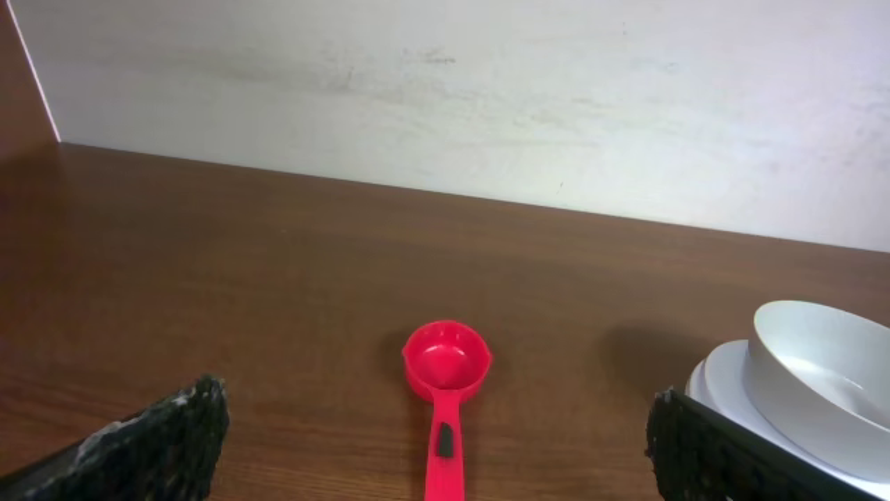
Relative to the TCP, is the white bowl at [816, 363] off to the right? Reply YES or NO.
YES.
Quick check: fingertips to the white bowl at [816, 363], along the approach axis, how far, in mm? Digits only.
181
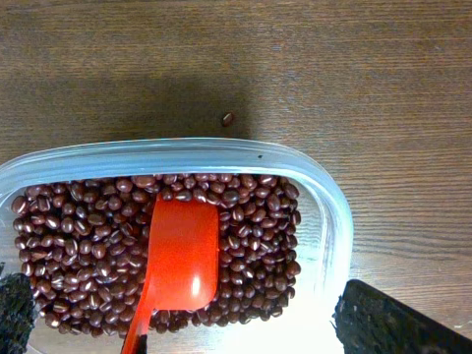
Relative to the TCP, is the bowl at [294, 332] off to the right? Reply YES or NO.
YES.
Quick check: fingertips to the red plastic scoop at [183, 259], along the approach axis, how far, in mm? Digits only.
38
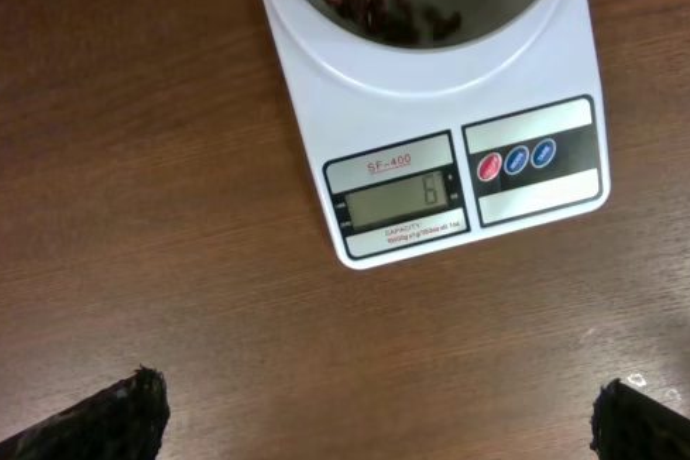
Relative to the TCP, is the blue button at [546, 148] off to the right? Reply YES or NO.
YES.
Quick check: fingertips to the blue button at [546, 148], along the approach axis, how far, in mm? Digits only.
165
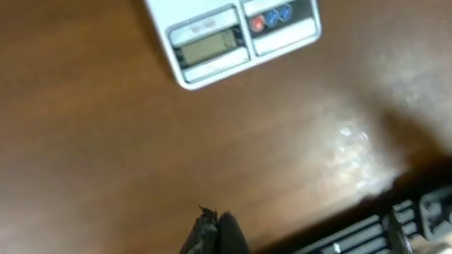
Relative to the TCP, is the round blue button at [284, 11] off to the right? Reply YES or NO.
YES.
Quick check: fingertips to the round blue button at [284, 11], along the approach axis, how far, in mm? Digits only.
266
